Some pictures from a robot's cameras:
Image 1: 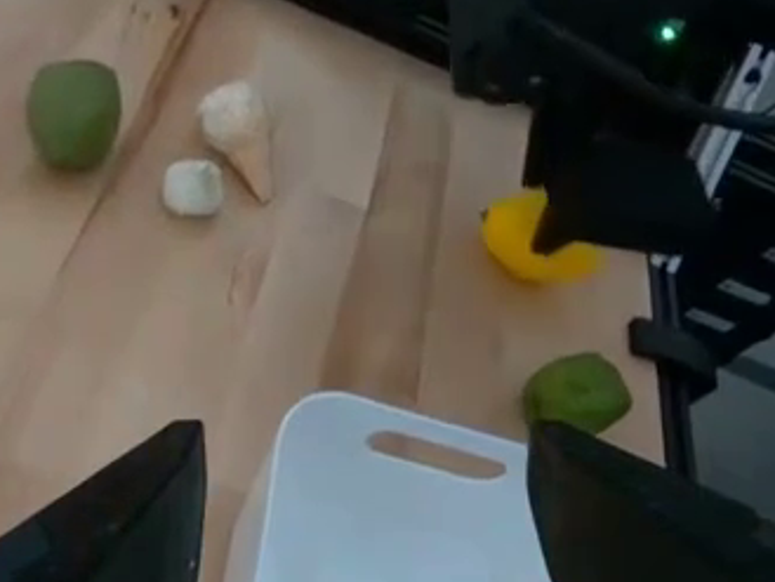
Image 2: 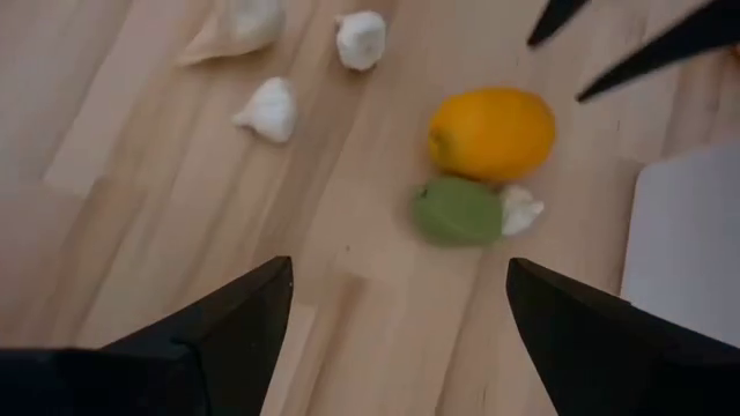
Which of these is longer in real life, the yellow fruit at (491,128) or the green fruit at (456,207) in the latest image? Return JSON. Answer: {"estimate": "yellow fruit"}
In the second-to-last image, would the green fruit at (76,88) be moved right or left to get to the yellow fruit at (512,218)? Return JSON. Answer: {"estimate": "right"}
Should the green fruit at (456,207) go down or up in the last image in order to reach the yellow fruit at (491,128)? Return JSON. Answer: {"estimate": "up"}
